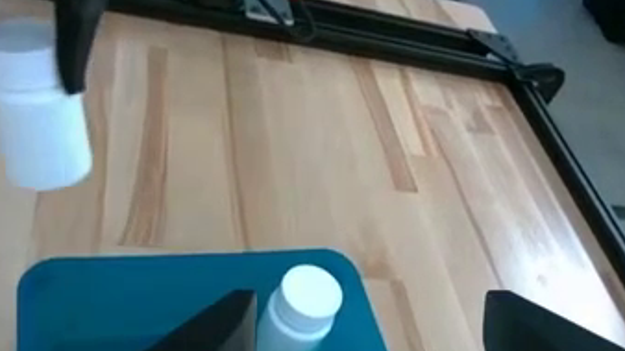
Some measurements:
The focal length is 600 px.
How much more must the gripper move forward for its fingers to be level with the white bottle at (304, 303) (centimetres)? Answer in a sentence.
Along the gripper's pointing direction, the white bottle at (304, 303) lies ahead of the fingertips by 19.6 cm.

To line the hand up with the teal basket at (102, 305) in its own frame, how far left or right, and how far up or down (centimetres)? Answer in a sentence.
To line the gripper up with the teal basket at (102, 305) in its own frame, it should move 13.7 cm left and 10.6 cm down.

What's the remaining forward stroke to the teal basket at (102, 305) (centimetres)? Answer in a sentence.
In the gripper's forward direction, the gap from the tips to the teal basket at (102, 305) measures 20.2 cm.

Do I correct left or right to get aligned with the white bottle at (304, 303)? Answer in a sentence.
From the hand's current position, the white bottle at (304, 303) is to the left.

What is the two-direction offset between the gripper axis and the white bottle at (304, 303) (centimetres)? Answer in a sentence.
To center the white bottle at (304, 303) on the tool axis, the gripper moves 2.4 cm left and 10.2 cm down.

